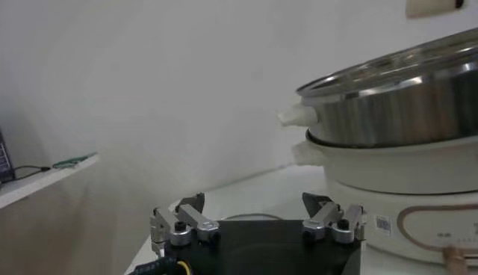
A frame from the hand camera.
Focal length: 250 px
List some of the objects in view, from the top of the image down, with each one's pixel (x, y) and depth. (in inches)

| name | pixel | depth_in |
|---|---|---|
| stainless steel steamer pot | [427, 93] | 8.2 |
| white electric cooker | [395, 135] | 9.3 |

